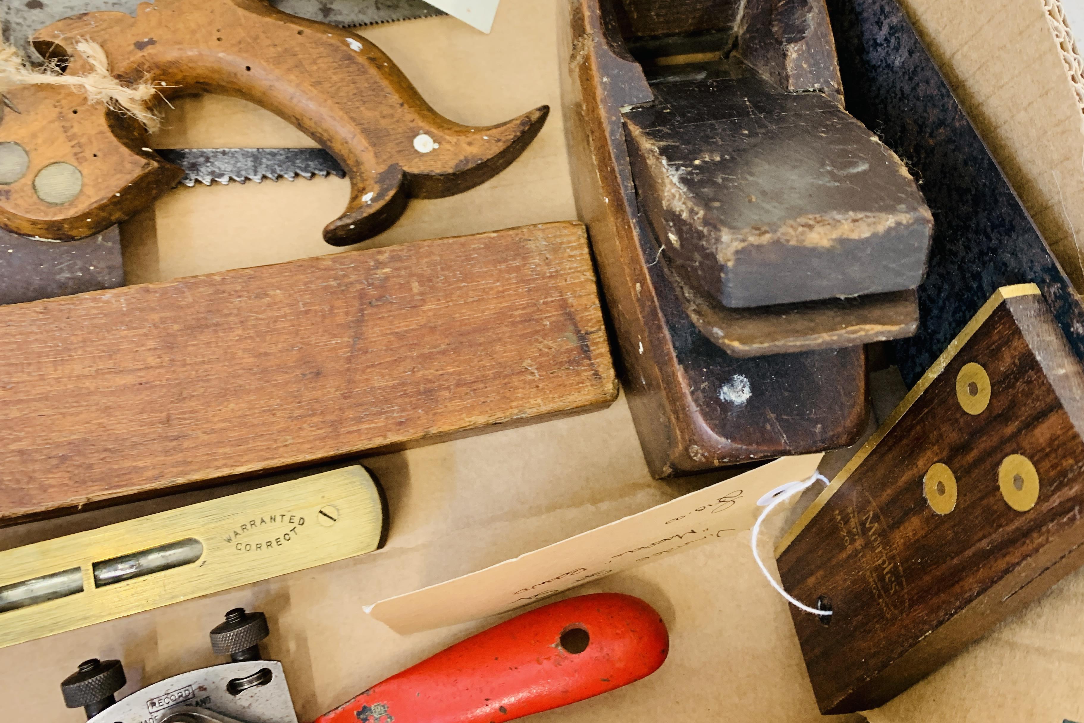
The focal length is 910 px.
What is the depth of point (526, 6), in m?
0.301
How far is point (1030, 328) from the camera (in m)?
0.194
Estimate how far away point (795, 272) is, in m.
0.171
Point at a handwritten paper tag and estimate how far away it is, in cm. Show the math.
Pixel: (594, 552)
Endpoints: (389, 624), (817, 462)
Size in the image = sqrt((817 - 389)**2 + (624 - 462)**2) = 458 px
True size ~ 11.8 cm
Depth = focal length * true size / size in the image = 910 * 11.8 / 458 = 23.4 cm
